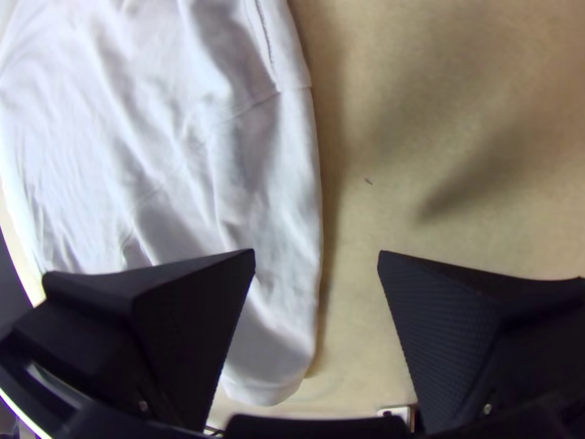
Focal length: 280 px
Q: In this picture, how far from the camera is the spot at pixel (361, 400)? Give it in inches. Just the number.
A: 7.1
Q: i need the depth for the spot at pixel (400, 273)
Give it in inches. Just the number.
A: 3.8
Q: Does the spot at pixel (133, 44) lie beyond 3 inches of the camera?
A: Yes
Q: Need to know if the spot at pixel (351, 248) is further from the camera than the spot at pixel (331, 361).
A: No
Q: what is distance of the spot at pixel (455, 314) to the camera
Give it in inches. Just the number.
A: 2.4
